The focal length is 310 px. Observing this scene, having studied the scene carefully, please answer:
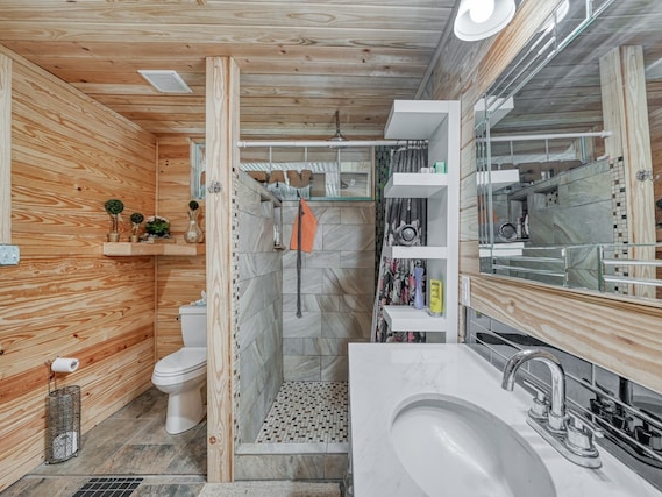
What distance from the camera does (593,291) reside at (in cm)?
64

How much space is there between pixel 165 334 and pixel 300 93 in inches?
94.3

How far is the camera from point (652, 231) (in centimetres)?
50

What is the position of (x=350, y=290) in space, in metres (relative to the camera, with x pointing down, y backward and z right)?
(0.38, -2.82, 0.19)

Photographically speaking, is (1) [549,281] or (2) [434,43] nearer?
(1) [549,281]

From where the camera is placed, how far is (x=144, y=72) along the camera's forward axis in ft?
6.41

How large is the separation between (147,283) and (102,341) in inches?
24.4

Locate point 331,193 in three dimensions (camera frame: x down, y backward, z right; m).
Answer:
(-0.51, -2.86, 0.01)

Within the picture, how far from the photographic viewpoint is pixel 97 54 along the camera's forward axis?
1798mm

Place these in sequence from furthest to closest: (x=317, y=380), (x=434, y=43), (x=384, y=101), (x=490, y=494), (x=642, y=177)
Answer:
(x=317, y=380)
(x=384, y=101)
(x=434, y=43)
(x=490, y=494)
(x=642, y=177)

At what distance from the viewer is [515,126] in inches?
37.7

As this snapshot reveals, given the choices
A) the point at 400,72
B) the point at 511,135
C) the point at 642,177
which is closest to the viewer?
the point at 642,177

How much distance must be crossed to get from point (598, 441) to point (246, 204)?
181cm

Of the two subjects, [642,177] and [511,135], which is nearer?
[642,177]

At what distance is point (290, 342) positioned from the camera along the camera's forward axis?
2.84 m

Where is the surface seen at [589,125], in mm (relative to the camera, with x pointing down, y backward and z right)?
(-264, -632, 555)

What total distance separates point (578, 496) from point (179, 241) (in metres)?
3.13

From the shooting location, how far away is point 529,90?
0.89 meters

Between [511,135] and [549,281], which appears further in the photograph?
[511,135]

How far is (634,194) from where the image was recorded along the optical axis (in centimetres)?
53

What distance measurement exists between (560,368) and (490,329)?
0.51 meters

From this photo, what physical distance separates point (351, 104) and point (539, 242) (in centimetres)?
184

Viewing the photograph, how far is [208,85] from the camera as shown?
173 centimetres
